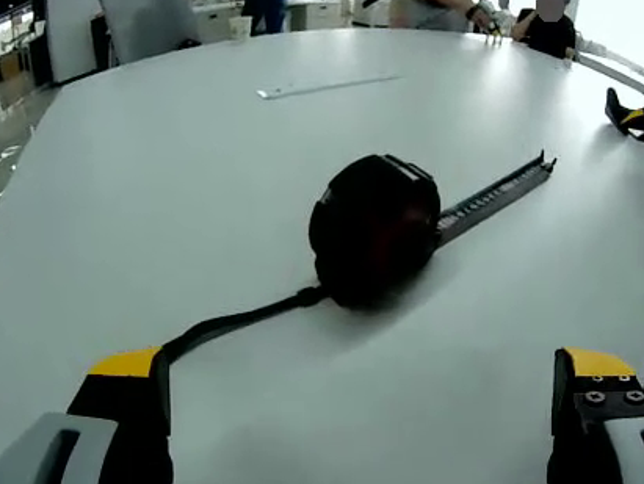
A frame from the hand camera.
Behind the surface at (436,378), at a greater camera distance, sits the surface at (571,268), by 2.0 inches.
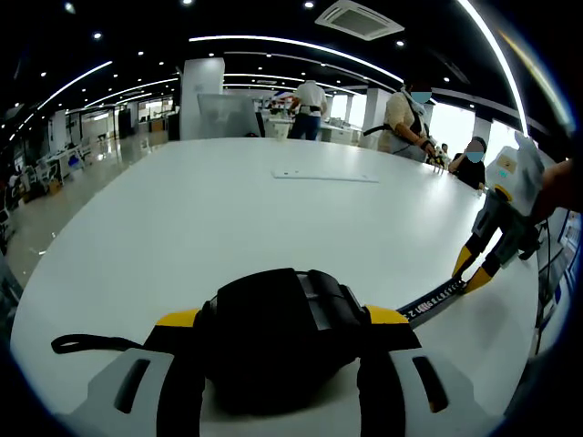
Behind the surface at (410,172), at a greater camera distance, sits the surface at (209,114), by 5.9 inches.
